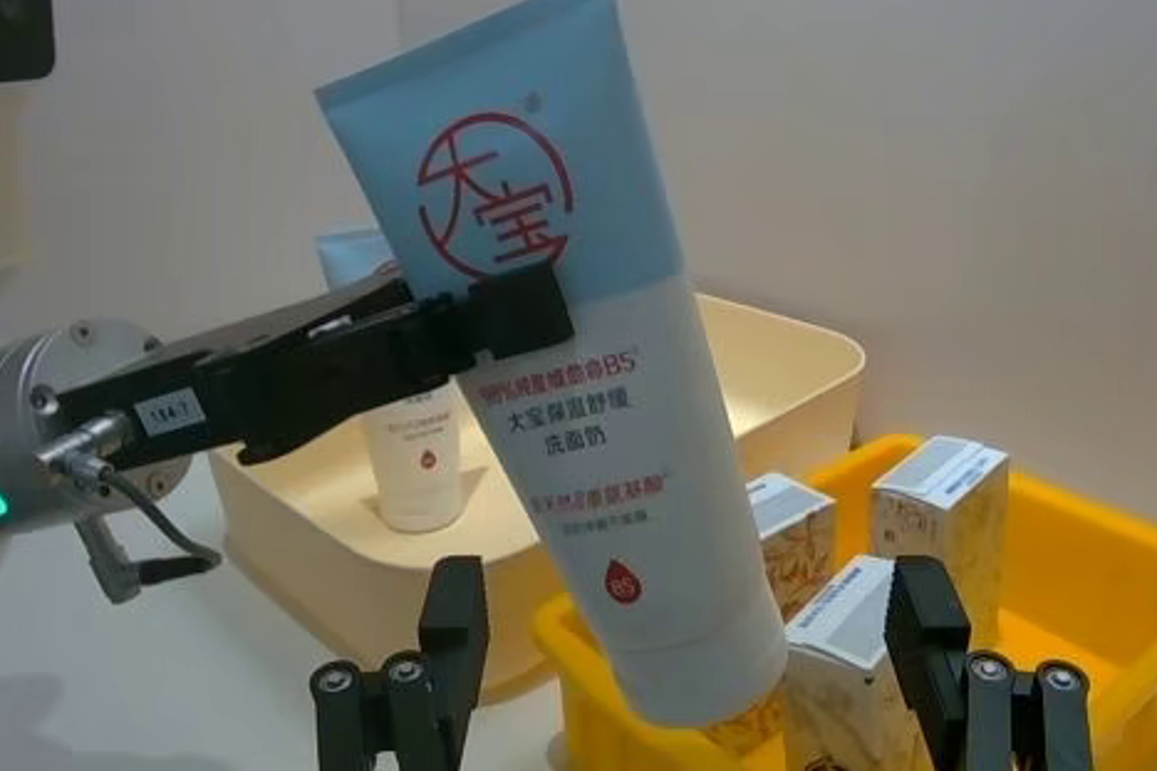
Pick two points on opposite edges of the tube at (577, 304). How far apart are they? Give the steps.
True size ≈ 17.4 cm
Edge pixels: (459, 31), (749, 703)
Size in pixels = √((749 - 459)² + (703 - 31)²) = 732 px
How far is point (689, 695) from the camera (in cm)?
24.8
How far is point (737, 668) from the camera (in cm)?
24.6
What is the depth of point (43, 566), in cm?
54.4
